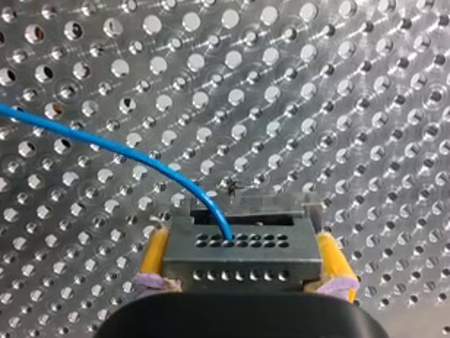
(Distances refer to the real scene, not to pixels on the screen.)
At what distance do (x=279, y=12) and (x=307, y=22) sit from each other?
0.051ft

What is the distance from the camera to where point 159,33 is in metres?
0.230

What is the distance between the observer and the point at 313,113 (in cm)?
24.7

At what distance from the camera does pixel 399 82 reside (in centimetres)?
24.2

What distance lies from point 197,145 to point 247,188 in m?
0.040

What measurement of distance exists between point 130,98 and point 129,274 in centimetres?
11.5

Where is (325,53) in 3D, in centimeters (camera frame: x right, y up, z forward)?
(5.3, 6.1, 23.5)

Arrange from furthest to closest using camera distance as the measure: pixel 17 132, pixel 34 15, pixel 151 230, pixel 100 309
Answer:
pixel 100 309
pixel 151 230
pixel 17 132
pixel 34 15

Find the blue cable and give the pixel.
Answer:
(70, 136)

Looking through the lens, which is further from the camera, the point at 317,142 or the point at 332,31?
the point at 317,142

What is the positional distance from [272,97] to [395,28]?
0.238 feet

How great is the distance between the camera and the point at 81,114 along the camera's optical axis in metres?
0.246

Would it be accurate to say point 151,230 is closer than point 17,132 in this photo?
No

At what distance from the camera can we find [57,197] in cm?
26.6

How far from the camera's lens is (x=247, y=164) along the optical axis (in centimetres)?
25.8

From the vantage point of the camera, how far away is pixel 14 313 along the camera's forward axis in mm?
296

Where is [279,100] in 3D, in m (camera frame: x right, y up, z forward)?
(0.030, 0.038, 0.244)

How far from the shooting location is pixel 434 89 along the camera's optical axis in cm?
24.3

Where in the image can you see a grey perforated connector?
(240,246)
